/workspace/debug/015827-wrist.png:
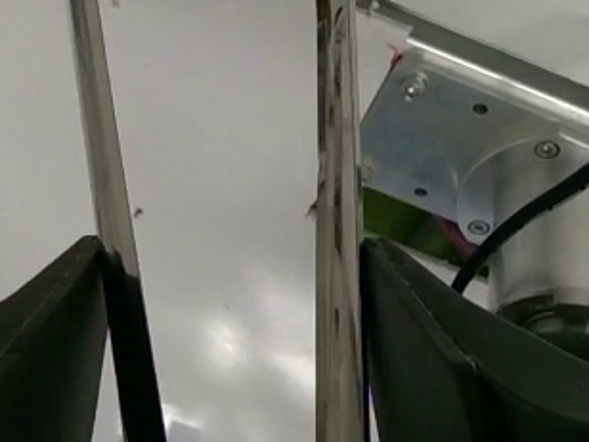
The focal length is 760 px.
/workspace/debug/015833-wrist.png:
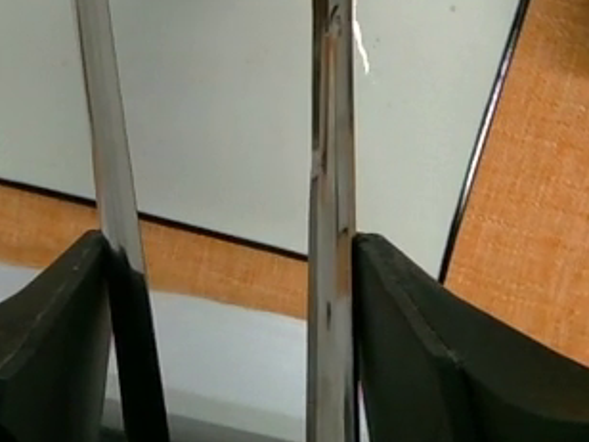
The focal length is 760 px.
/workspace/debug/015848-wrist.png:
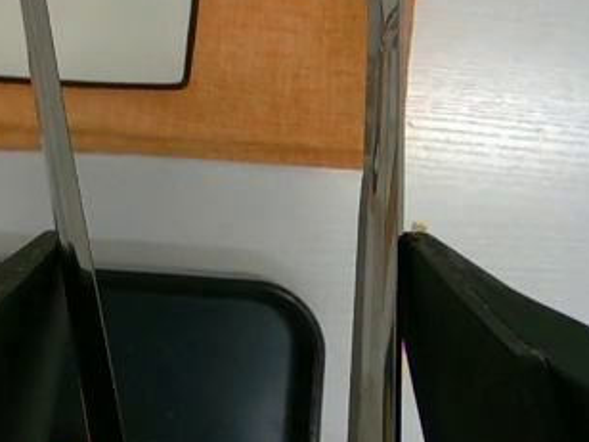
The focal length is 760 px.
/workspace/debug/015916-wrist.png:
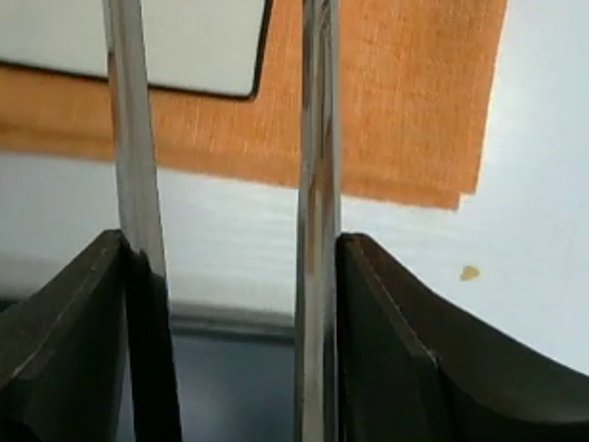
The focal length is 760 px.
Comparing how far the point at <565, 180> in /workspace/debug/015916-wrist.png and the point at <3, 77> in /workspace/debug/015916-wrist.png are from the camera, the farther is the point at <565, 180> in /workspace/debug/015916-wrist.png.
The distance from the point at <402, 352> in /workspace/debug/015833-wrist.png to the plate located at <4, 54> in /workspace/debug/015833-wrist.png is 20.7 cm.
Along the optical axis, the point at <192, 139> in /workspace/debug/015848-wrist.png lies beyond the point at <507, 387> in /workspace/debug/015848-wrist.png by 28.8 cm.
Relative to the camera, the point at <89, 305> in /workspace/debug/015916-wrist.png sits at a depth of 10.4 cm.
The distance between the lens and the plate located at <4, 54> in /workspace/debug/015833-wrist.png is 25.8 cm.
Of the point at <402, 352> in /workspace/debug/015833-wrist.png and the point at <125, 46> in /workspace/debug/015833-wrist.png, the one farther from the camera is the point at <125, 46> in /workspace/debug/015833-wrist.png.
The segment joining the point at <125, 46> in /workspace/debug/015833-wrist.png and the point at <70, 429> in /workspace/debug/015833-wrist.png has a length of 17.8 cm.
